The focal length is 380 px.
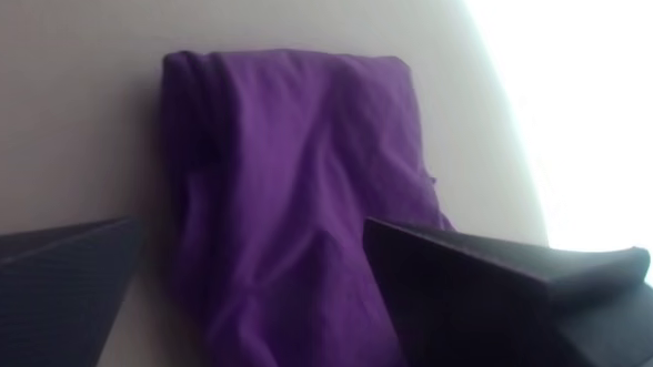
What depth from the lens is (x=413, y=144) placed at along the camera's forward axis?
24.2 cm

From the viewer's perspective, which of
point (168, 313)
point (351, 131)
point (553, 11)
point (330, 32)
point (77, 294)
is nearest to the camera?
point (77, 294)

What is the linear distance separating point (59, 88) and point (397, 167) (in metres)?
0.191

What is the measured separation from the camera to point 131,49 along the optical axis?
0.575 ft

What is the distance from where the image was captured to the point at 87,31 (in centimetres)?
16.0

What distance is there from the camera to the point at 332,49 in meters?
0.269

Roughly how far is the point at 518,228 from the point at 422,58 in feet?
0.775

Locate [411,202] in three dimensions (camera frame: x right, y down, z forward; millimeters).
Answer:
(52, 12, 232)

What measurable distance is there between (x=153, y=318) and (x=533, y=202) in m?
0.474

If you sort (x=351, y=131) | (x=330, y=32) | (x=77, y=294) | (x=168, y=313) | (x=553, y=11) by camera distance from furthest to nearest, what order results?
(x=553, y=11)
(x=330, y=32)
(x=351, y=131)
(x=168, y=313)
(x=77, y=294)

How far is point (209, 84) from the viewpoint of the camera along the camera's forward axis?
0.163 metres

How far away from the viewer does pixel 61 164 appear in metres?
0.147

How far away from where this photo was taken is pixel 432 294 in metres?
0.081

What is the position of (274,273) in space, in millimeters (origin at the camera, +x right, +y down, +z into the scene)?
(-23, 42, 171)

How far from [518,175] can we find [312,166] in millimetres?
353

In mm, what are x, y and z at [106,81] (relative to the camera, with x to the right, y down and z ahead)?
(-111, -50, 165)

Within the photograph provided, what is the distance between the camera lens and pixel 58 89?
14.8 centimetres

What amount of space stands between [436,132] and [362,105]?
142 mm

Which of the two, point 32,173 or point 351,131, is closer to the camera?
point 32,173

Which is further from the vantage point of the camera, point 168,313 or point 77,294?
point 168,313

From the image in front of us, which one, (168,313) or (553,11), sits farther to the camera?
(553,11)

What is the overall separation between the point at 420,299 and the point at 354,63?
6.50 inches

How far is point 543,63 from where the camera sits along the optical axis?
530 mm
